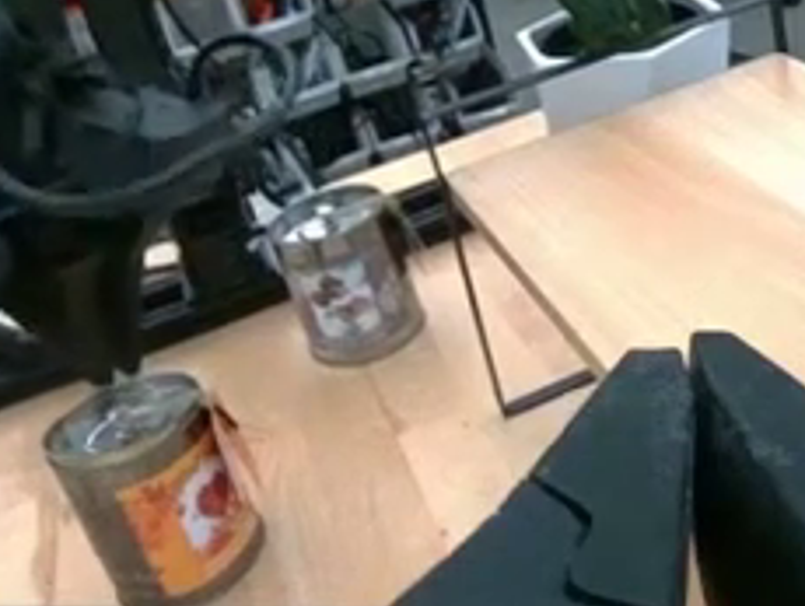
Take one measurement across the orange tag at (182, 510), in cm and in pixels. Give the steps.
Actual size ≈ 4.9 cm
Endpoints: (133, 533), (234, 486)
Size in the image = √((234 - 133)² + (533 - 486)²) = 111 px
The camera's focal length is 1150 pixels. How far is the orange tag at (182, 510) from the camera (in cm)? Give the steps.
Depth = focal length · actual size / size in the image = 1150 · 4.9 / 111 = 50.8 cm
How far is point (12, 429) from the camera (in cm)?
73.8
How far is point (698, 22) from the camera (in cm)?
71.2
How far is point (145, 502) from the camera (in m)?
0.513
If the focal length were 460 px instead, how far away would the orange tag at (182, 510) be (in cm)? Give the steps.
Depth = focal length · actual size / size in the image = 460 · 4.9 / 111 = 20.3 cm
